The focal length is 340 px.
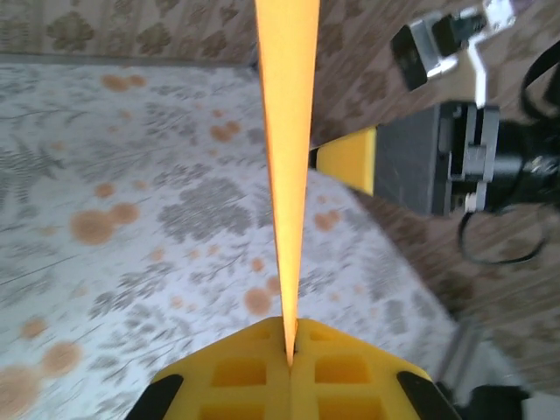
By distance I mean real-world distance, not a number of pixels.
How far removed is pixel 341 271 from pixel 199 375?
526mm

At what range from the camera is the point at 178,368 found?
0.214ft

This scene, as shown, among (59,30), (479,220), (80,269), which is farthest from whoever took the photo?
(479,220)

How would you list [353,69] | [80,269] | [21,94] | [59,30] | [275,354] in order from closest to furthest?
[275,354]
[80,269]
[21,94]
[59,30]
[353,69]

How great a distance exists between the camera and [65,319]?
0.324 m

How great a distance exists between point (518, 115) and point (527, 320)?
1.227ft

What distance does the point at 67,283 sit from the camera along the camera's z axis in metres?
0.343

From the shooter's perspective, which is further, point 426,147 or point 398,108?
point 398,108

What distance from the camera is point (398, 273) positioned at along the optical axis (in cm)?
65.5

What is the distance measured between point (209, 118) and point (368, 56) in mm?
345

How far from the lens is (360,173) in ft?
0.611

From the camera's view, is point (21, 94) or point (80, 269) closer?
point (80, 269)

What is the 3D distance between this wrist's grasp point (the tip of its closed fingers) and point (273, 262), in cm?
41.2

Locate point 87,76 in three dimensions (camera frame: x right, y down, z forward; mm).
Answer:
(-295, -203, 511)

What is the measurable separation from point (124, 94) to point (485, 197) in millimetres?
525

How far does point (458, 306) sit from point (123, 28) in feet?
2.676

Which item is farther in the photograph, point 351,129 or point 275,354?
point 351,129

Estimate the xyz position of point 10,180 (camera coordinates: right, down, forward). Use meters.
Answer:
(-0.297, -0.033, 0.369)

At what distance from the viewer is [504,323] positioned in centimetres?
65.2

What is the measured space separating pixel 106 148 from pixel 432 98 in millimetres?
558

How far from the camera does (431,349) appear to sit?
581 millimetres

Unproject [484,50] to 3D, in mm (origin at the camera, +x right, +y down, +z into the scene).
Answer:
(332, -265, 557)

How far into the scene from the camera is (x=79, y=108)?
1.543 ft

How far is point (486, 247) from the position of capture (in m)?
0.636

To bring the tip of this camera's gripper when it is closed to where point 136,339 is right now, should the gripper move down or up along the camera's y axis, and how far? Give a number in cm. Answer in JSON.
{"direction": "down", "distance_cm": 9.9}

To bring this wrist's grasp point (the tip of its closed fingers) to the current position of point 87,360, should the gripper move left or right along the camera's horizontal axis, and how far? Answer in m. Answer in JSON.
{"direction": "left", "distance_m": 0.185}

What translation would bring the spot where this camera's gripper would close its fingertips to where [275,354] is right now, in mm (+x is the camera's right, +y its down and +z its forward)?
(-3, -5, -23)
